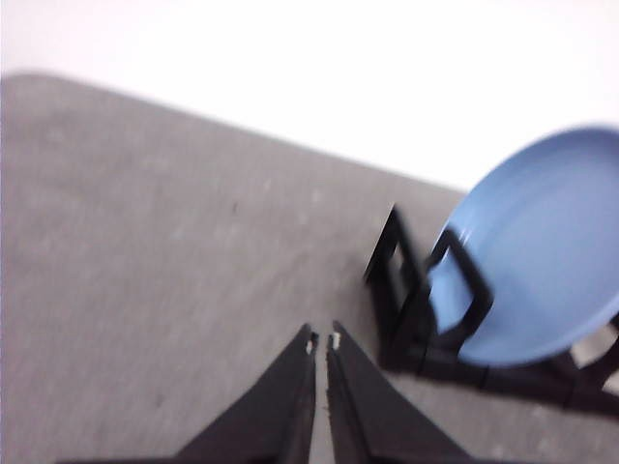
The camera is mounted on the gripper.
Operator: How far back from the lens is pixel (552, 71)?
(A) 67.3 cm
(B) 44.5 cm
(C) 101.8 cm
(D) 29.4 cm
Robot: A
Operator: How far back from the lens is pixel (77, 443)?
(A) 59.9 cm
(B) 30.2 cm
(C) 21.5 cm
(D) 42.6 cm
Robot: C
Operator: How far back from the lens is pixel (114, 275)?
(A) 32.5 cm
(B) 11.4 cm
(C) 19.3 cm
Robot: A
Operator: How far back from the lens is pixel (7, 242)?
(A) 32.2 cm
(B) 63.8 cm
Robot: A
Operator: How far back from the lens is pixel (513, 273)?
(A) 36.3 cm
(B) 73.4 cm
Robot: A
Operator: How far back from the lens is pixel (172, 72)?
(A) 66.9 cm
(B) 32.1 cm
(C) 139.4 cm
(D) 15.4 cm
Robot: A
